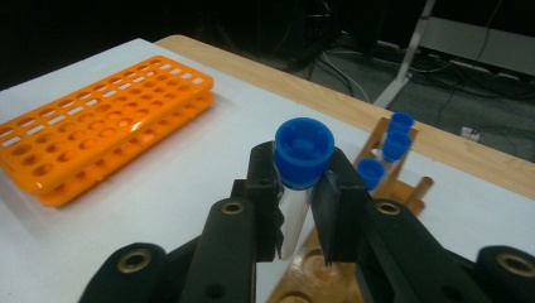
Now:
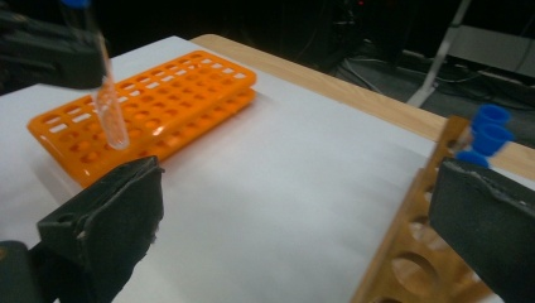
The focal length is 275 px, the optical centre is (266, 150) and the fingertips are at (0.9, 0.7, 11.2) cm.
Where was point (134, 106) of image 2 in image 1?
[89, 116]
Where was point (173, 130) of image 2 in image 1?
[130, 138]
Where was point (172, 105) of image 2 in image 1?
[128, 113]
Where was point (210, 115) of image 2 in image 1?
[167, 121]
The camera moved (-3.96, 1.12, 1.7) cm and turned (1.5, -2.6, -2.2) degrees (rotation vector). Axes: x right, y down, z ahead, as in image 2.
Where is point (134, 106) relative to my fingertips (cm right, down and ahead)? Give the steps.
Same point in image 1: (89, 116)
Lens distortion: small
Corrected for the turn = (89, 116) rotated by (-1.5, 2.6, 2.2) degrees = (108, 118)
Parallax in x = 108 - 134 = -26 px
Pixels from centre = 108 - 266 = -158 px
Depth = (focal length * move right - pixels from centre * move ahead) / parallax = (275 * (-3.96) - (-158) * 1.7) / (-26) = (-1089 - (-268.6)) / (-26) = -820.4 / (-26) = 31.6 cm
Right of the camera = (x - centre x) * depth / focal length = (134 - 266) * 31.6 / 275 = -15.2 cm
Down from the camera = (y - centre y) * depth / focal length = (106 - 150) * 31.6 / 275 = -5.1 cm
From the fingertips = (right, down, depth) - fingertips = (-15.2, -5.1, 31.6) - (0.9, 0.7, 11.2) = (-16.1, -5.8, 20.4) cm
Would closing now pinch that exact spot? no
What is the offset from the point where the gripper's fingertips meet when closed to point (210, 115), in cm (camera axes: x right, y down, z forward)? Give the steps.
Same point in image 1: (167, 121)
Lens distortion: small
Corrected for the turn = (167, 121) rotated by (-1.5, 2.6, 2.2) degrees = (182, 125)
Parallax in x = 182 - 210 = -28 px
Pixels from centre = 182 - 266 = -84 px
Depth = (focal length * move right - pixels from centre * move ahead) / parallax = (275 * (-3.96) - (-84) * 1.7) / (-28) = (-1089 - (-142.8)) / (-28) = -946.2 / (-28) = 33.8 cm
Right of the camera ~ -7.0 cm
Down from the camera ~ -4.4 cm
From the fingertips = (right, down, depth) - fingertips = (-7.0, -4.4, 33.8) - (0.9, 0.7, 11.2) = (-7.9, -5.1, 22.6) cm
Would closing now pinch that exact spot? no
